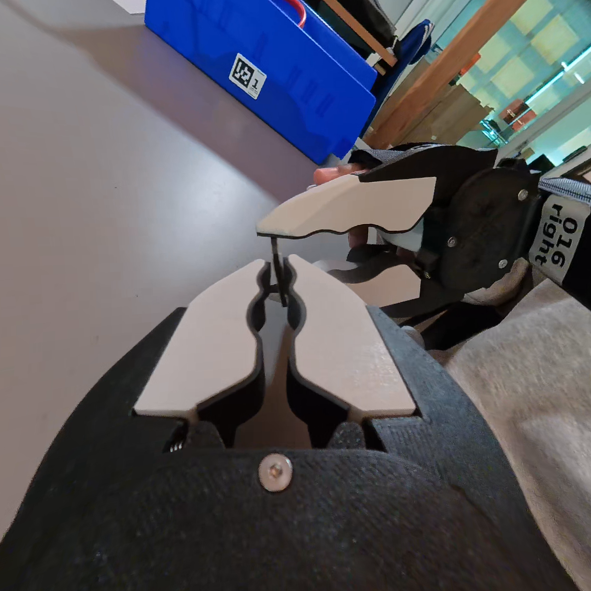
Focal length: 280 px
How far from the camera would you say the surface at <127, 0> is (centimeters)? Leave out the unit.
31.1
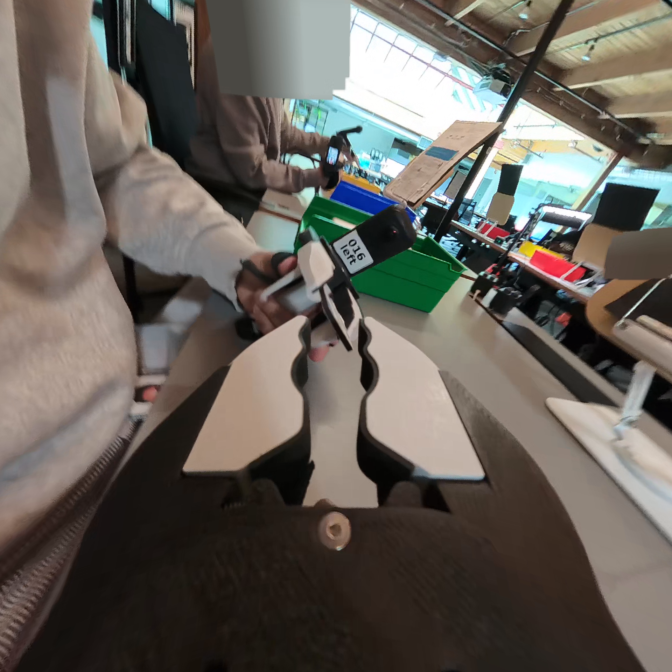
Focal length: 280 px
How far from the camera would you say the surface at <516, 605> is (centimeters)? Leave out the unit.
4.3
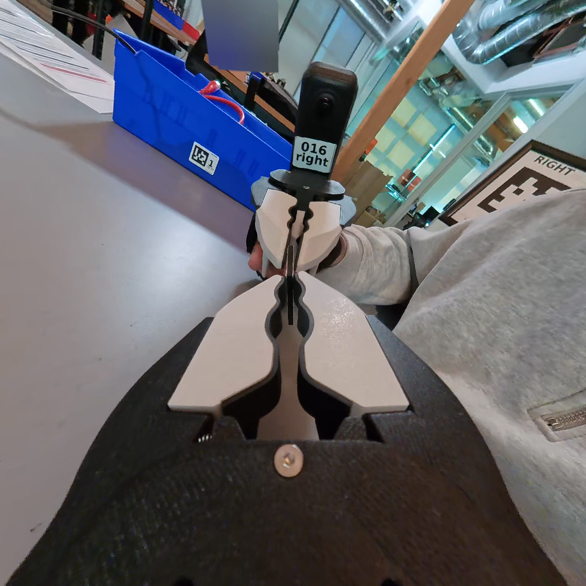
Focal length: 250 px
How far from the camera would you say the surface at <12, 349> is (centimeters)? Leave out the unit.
12.5
